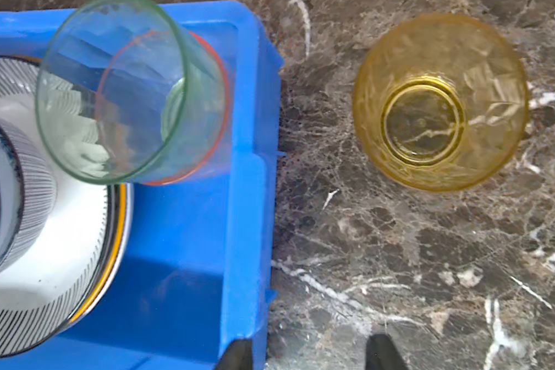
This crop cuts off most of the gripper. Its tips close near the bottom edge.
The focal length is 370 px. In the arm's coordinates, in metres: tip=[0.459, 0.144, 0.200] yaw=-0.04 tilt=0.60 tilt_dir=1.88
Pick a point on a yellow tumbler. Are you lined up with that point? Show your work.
Yellow tumbler: at (439, 101)
Spot straight below the gripper: (362, 242)
Gap right in the picture ≈ 0.057 m
Gap up in the picture ≈ 0.095 m
Picture right, in the arm's axes = (cos(yaw), sin(yaw)) = (cos(-0.04), sin(-0.04)) = (0.999, -0.040)
Picture up, in the arm's axes = (-sin(yaw), cos(yaw)) = (0.040, 0.999)
Move = gap right × picture right + gap up × picture up = 0.057 × (0.999, -0.040) + 0.095 × (0.040, 0.999) = (0.061, 0.093) m
New position = tip + move = (0.459, 0.144) + (0.061, 0.093) = (0.520, 0.237) m
Distance to move = √(0.061² + 0.093²) = 0.111 m
Lined up (within 0.02 m)? 0.111 ≥ 0.02, so no
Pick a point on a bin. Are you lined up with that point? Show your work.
Bin: at (264, 161)
Spot straight below the gripper: (362, 242)
Gap right in the picture ≈ -0.043 m
Gap up in the picture ≈ 0.051 m
Picture right, in the arm's axes = (cos(yaw), sin(yaw)) = (cos(-0.04), sin(-0.04)) = (0.999, -0.040)
Picture up, in the arm's axes = (-sin(yaw), cos(yaw)) = (0.040, 0.999)
Move = gap right × picture right + gap up × picture up = -0.043 × (0.999, -0.040) + 0.051 × (0.040, 0.999) = (-0.041, 0.053) m
New position = tip + move = (0.459, 0.144) + (-0.041, 0.053) = (0.418, 0.197) m
Distance to move = √((-0.041)² + 0.053²) = 0.067 m
Lined up (within 0.02 m)? 0.067 ≥ 0.02, so no
